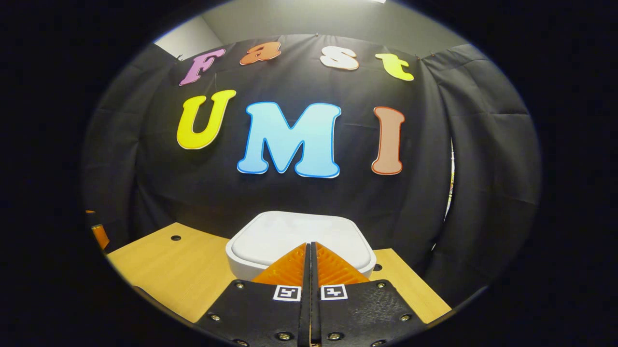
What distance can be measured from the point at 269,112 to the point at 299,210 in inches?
16.31

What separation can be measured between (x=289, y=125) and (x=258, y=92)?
0.222 m

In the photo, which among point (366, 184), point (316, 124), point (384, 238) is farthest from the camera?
point (384, 238)

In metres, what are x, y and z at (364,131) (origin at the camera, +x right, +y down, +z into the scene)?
(0.193, -0.193, 0.503)

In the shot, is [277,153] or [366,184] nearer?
[277,153]

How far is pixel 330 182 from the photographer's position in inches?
20.39

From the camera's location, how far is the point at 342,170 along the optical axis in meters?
0.514

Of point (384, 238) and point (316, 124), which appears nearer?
point (316, 124)

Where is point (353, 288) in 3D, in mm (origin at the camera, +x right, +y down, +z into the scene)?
(24, 70, 62)

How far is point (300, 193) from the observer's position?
51.7 cm

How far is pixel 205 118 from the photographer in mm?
479

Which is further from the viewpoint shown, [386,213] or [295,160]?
[386,213]

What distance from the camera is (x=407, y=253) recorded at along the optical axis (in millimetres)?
566

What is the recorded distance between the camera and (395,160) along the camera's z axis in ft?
1.744

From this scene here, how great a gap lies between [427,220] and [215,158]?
3.131 feet

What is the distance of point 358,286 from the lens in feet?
0.210

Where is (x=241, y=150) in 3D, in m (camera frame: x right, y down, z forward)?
(-0.245, -0.112, 0.494)

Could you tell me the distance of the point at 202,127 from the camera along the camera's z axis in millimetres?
480

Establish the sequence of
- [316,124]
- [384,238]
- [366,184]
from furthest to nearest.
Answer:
[384,238]
[366,184]
[316,124]

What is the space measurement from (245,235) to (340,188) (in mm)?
391

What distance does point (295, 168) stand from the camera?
19.28 inches

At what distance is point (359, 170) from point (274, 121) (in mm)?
355

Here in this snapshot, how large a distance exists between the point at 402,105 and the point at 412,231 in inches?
25.31
